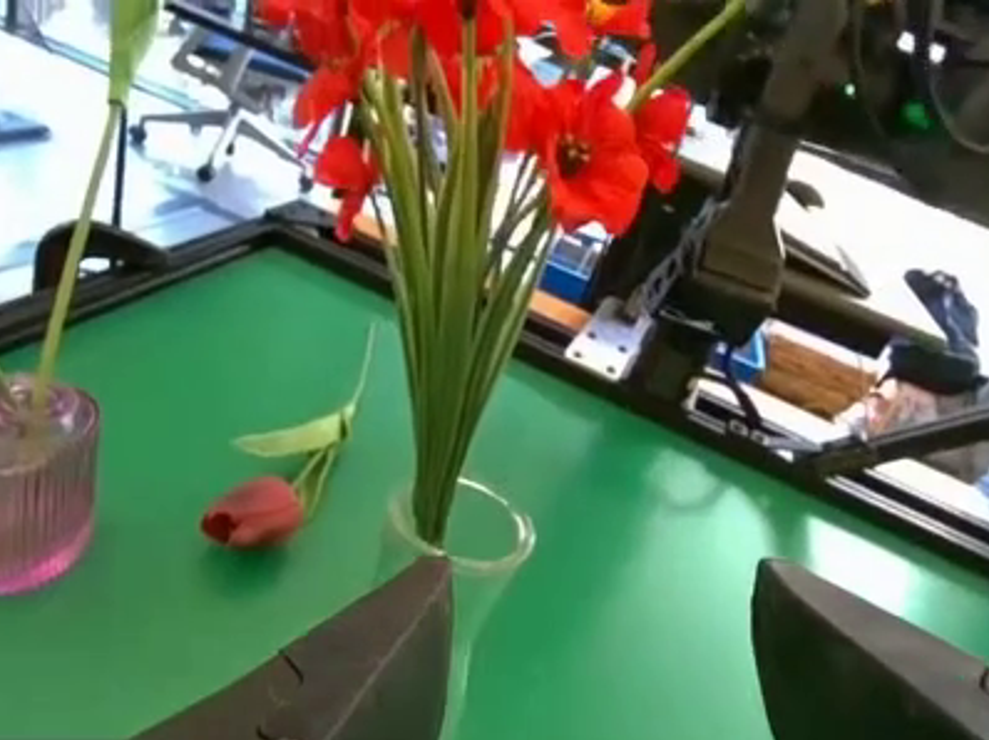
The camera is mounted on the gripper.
Work out how far left or right the vase at 23,455 is from the claw. Use a full sentence.
=> With respect to the gripper tips, the lateral displacement of the vase at 23,455 is 202 mm to the left.
What depth would a depth sensor at the camera report for the dark red tulip at 254,517? Use a full sentence.
=> From where the picture was taken, the dark red tulip at 254,517 is about 383 mm away.
How far in front of the tool tip does the vase at 23,455 sit along the gripper's pointing direction, ignoring sideways offset? Use a full sentence.
=> Along the gripper's pointing direction, the vase at 23,455 lies ahead of the fingertips by 196 mm.
What's the left-right separation from the fingertips to the dark red tulip at 254,517? Use a full sentence.
=> The left-right offset of the dark red tulip at 254,517 with respect to the end effector is 135 mm to the left.
